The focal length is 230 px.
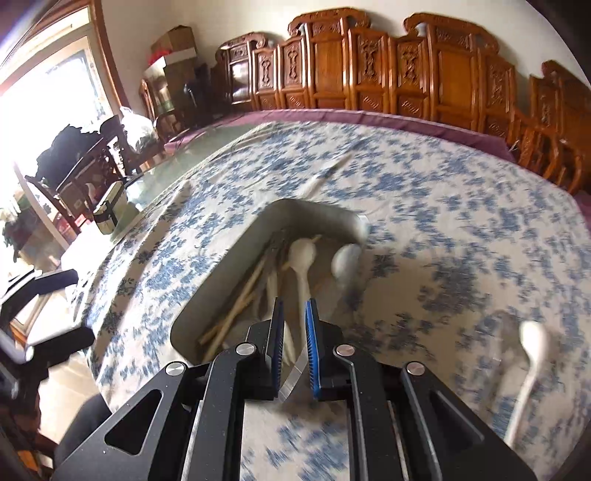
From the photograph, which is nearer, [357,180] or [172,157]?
[357,180]

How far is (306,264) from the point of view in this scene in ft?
0.809

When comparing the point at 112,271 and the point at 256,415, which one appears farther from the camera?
the point at 112,271

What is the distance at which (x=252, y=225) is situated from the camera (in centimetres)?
25.1

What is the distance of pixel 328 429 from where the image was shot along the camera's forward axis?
147 mm

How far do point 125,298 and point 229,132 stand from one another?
0.679 metres

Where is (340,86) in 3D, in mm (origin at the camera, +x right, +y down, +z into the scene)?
(261, -926, 1028)

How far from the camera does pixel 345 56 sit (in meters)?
0.901

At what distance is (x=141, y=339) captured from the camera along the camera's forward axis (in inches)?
9.05

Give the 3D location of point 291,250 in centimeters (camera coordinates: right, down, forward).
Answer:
(-0.3, 0.1, 27.3)

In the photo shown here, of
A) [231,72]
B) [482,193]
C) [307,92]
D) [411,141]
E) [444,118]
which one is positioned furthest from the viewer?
[231,72]

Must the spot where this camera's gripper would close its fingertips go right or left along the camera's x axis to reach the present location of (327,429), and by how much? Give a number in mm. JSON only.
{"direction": "right", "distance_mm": 27}

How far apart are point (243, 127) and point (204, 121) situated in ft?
3.368

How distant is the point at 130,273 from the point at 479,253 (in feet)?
1.723

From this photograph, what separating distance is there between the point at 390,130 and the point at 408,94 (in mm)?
666

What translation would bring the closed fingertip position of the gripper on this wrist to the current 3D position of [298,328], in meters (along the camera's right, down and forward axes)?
(0.003, 0.041, 0.087)

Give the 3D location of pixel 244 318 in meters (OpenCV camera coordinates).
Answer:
(-0.053, 0.073, 0.232)

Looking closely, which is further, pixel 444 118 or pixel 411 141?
pixel 444 118

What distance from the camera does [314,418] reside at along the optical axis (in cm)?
15.6

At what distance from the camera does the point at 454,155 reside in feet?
1.309

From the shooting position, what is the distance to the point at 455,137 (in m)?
0.715

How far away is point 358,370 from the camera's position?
6.6 cm

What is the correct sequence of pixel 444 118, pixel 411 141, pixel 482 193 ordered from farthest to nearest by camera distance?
pixel 444 118, pixel 411 141, pixel 482 193

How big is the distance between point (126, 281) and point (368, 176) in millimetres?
451

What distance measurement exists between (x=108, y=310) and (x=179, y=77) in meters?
1.911

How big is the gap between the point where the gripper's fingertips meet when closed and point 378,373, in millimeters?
71

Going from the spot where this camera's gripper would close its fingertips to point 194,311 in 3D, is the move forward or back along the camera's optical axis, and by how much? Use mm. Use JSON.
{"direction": "forward", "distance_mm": 71}
